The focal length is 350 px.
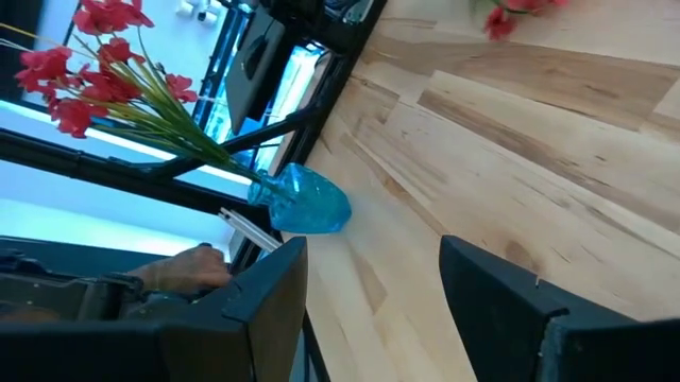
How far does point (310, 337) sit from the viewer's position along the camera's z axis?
0.45 metres

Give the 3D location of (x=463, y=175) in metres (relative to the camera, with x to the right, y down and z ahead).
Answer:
(0.110, -0.015, 0.323)

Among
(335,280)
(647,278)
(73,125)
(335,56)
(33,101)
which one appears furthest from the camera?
(33,101)

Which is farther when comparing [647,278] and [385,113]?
[385,113]

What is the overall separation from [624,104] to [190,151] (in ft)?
1.22

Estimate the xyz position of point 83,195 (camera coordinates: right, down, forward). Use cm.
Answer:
(-232.8, 3.6, 301.9)

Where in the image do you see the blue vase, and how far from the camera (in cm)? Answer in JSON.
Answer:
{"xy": [303, 200], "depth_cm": 42.0}

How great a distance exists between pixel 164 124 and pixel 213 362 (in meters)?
0.33

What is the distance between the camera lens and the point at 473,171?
0.32 m

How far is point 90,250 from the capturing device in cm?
233.8

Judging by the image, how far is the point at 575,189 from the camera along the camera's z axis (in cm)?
23.6

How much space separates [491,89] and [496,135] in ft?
0.17

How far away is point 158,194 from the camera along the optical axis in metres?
0.57

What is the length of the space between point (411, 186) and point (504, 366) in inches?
12.31

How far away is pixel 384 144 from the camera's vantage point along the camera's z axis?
44.9 centimetres

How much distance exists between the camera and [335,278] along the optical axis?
44.8 cm

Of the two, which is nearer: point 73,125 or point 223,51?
point 73,125

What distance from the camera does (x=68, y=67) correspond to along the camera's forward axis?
275 mm
